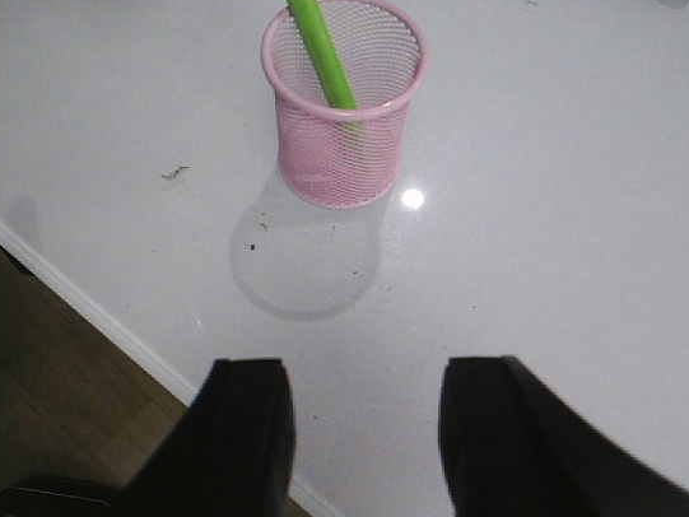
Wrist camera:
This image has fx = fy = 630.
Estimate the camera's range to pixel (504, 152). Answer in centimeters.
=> ~43.0 cm
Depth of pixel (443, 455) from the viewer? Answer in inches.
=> ~4.5 in
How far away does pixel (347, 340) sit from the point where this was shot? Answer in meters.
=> ~0.363 m
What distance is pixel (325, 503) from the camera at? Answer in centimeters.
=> ~32.5 cm
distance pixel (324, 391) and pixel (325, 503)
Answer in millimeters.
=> ~57 mm
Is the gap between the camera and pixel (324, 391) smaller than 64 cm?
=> Yes
